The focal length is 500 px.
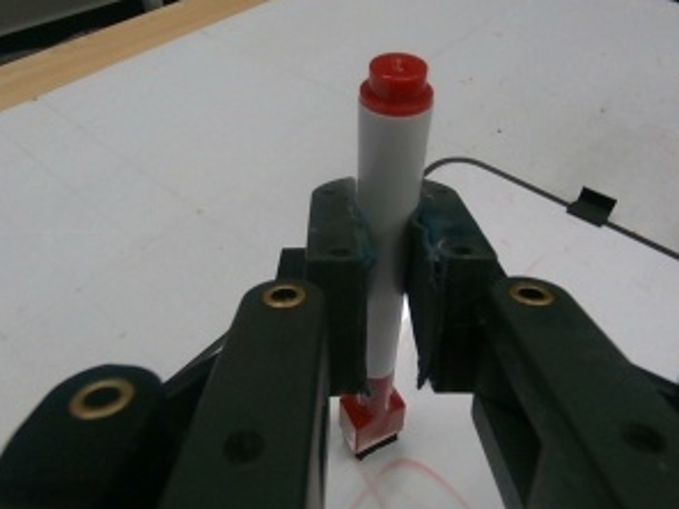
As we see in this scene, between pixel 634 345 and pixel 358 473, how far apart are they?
0.109m

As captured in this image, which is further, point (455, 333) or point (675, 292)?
point (675, 292)

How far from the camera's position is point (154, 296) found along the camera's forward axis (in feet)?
0.645

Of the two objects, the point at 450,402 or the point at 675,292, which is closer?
the point at 450,402

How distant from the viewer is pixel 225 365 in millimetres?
63

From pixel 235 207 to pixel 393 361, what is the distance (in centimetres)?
13.6

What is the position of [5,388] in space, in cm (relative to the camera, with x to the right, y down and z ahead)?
(-11.3, 4.6, 17.1)

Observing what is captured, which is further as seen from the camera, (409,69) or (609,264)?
(609,264)

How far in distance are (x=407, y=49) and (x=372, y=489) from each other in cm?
28.6

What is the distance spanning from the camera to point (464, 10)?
0.383m

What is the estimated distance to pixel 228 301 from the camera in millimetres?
195

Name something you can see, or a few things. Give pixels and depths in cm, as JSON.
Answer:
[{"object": "whiteboard", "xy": [670, 287], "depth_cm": 19.2}, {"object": "white table", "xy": [95, 207], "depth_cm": 23.2}, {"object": "marker", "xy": [388, 207], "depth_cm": 9.7}, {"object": "small clip", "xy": [588, 202], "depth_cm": 22.5}]

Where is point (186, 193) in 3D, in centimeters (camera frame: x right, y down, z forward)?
(-7.2, -2.9, 23.8)

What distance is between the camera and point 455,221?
0.094m

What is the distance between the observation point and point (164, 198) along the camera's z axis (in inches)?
9.28

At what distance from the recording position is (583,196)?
22.6 cm

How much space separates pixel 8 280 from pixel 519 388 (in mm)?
209

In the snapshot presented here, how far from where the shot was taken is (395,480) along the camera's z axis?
0.145 metres
